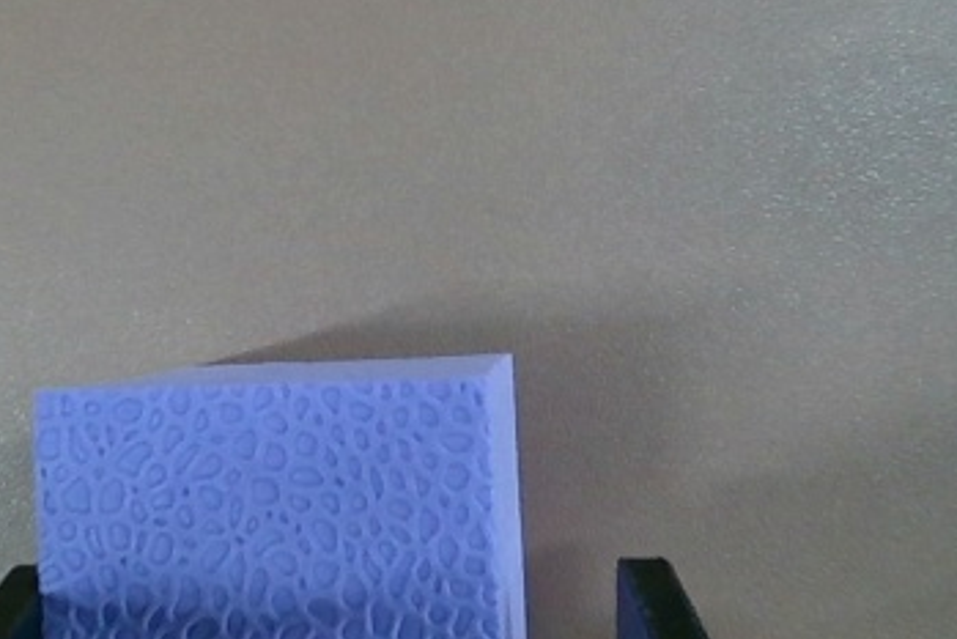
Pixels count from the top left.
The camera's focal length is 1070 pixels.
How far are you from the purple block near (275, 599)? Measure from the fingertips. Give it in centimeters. I estimate 3.5 centimeters.
